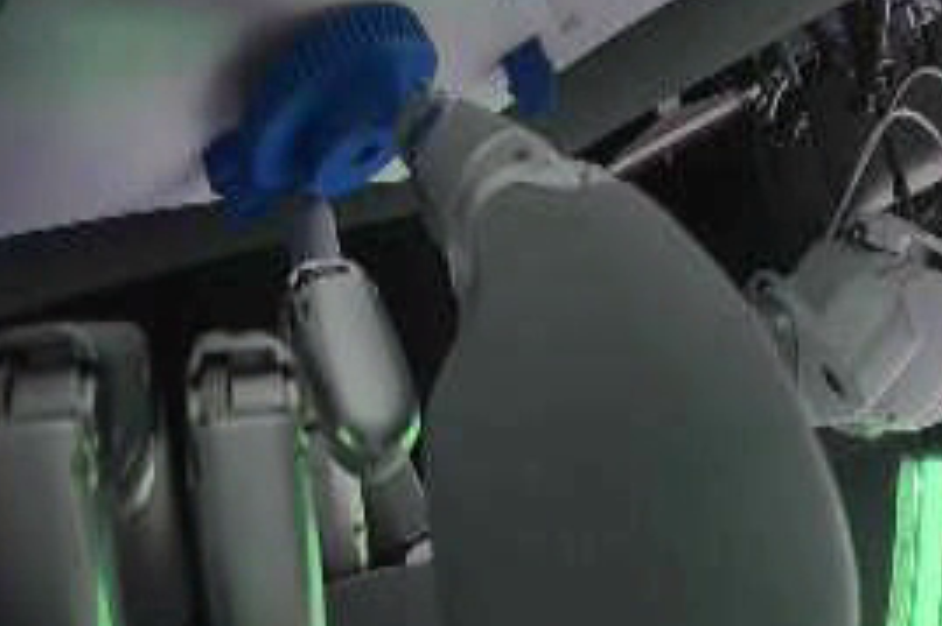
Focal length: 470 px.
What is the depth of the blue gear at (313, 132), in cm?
13.3
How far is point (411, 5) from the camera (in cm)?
12.5
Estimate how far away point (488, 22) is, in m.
0.157
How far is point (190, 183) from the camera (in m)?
0.153
